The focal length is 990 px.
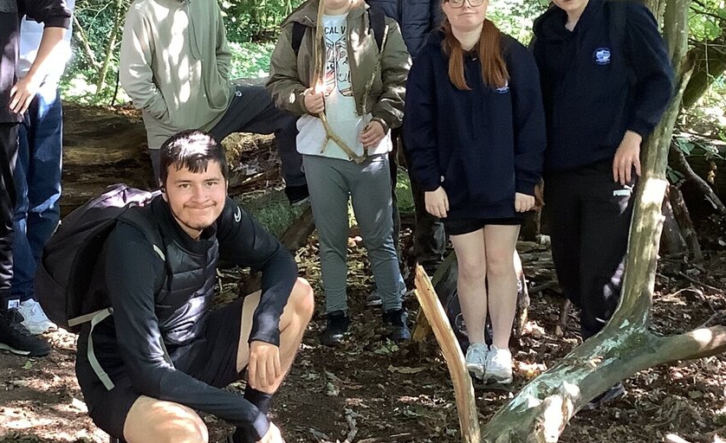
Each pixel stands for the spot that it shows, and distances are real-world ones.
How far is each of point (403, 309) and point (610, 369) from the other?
1.33 meters

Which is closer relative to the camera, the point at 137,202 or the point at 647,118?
the point at 137,202

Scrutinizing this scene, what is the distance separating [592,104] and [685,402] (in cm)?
137

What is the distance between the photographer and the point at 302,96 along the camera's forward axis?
15.2 ft

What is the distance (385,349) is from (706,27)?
3767 millimetres

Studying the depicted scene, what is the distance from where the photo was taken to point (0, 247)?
4.33 metres

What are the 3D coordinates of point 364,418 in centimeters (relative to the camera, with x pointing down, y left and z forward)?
(84, 0, 428)

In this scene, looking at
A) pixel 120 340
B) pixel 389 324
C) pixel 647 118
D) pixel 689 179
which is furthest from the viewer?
pixel 689 179

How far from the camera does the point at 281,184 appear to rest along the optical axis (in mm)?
6511

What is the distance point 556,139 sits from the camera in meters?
4.28

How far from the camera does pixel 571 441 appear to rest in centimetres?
407

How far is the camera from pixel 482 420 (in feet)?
13.6

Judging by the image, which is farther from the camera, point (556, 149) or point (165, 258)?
point (556, 149)

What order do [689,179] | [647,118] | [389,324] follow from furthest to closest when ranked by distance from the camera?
1. [689,179]
2. [389,324]
3. [647,118]

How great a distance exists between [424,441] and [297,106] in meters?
1.66

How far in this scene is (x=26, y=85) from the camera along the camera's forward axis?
4179 millimetres

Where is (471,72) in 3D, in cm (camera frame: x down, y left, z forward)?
(-63, -46, 424)

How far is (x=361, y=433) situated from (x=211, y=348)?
81cm

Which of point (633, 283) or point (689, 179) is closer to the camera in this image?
point (633, 283)

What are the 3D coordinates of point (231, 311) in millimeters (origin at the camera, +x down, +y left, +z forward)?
(340, 493, 3719)

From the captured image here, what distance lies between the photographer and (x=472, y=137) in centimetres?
424

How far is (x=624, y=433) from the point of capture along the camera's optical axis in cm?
418

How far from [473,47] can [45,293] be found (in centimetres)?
205
